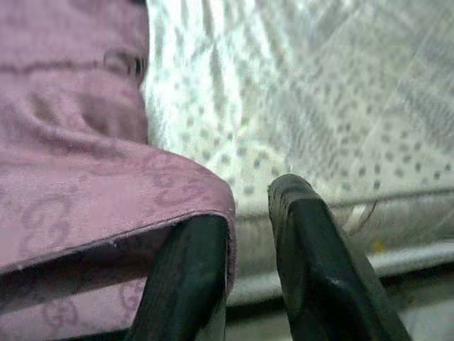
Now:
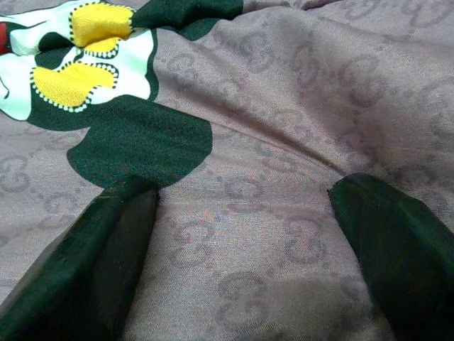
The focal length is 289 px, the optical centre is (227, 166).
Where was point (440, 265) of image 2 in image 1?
on the gripper
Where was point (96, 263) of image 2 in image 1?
on the gripper
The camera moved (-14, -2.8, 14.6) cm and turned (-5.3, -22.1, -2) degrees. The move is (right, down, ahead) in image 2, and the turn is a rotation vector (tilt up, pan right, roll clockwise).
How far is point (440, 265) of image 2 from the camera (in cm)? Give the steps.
In image 1: it moves with the camera, so can't triangulate
Estimated depth: about 5.7 cm
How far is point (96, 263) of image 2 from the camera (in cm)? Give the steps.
In image 1: it moves with the camera, so can't triangulate
Estimated depth: about 5.8 cm
